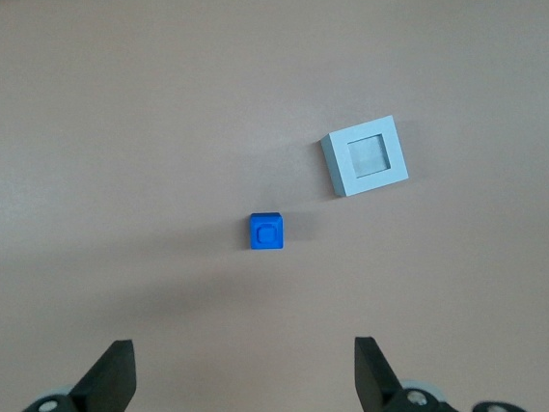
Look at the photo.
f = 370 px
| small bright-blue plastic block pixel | <265, 231> |
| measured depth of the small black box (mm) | no small black box in this image |
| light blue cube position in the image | <364, 155> |
